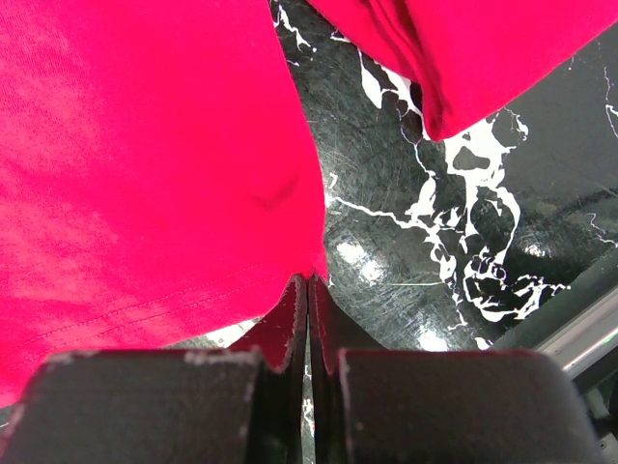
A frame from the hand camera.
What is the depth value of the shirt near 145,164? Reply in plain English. The depth of the shirt near 145,164 is 6 in.
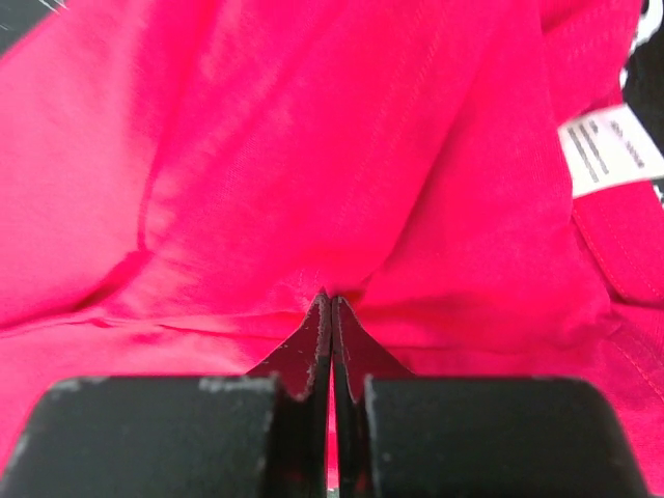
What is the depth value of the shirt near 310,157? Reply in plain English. The depth of the shirt near 310,157 is 6 in.
